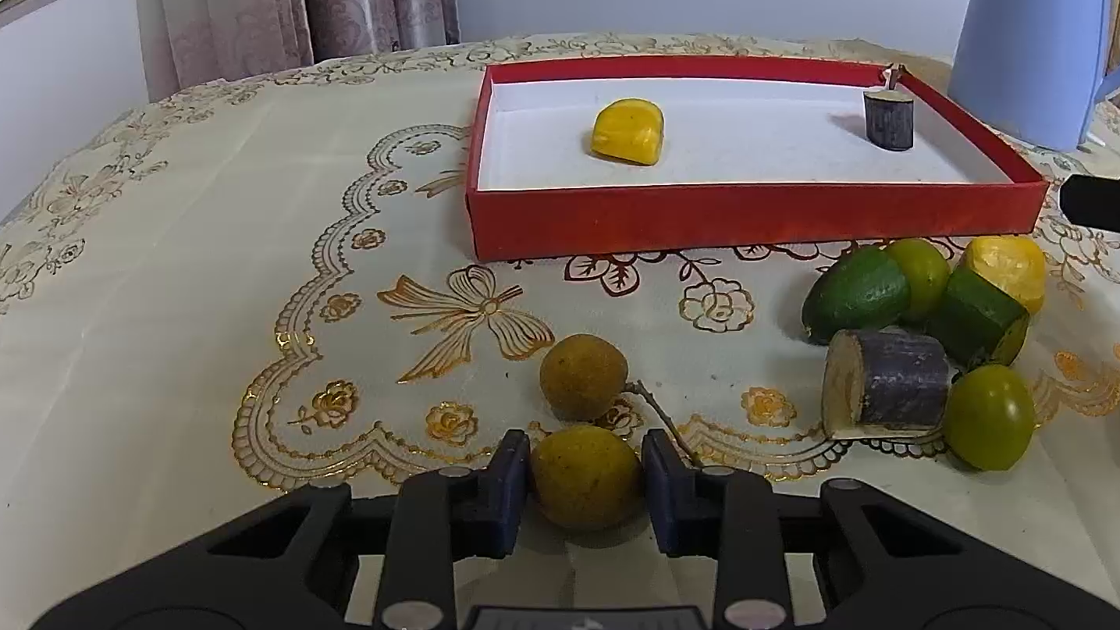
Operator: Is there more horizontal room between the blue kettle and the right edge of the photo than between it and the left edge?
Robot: no
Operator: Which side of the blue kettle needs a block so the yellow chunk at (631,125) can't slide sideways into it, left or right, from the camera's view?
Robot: left
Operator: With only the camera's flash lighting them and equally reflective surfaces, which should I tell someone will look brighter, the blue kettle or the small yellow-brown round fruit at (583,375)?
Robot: the small yellow-brown round fruit
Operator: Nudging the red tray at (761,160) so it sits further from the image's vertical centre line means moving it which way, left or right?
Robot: right
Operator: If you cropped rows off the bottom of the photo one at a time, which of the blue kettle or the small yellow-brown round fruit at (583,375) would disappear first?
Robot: the small yellow-brown round fruit
